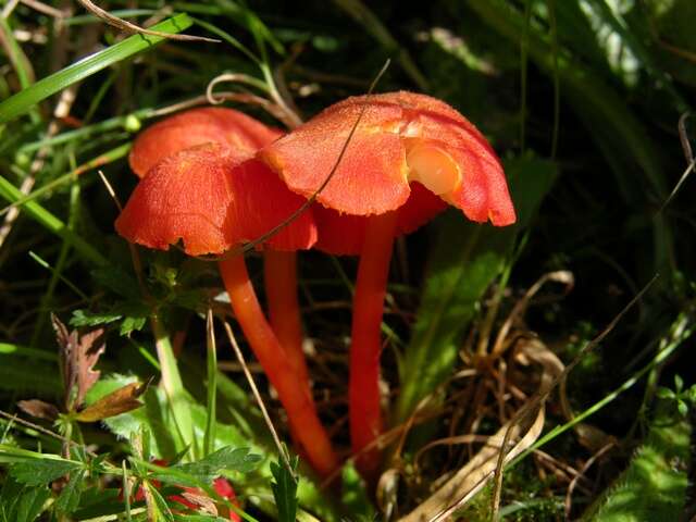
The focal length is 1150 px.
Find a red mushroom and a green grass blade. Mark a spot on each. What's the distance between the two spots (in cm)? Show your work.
Red mushroom: at (386, 203), depth ≈ 15.4 cm
Green grass blade: at (462, 285), depth ≈ 20.5 cm
Difference in the image plane ≈ 1.9 cm
Depth difference = 20.5 - 15.4 = 5.1 cm
Distance = sqrt(difference in the image plane^2 + depth difference^2) = sqrt(1.9^2 + 5.1^2) = 5.4 cm
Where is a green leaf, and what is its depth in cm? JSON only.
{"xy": [213, 465], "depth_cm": 16.0}
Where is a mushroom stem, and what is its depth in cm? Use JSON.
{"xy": [370, 339], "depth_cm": 18.6}
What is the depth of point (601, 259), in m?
0.222
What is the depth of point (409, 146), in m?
0.162
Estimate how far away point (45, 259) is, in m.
0.222
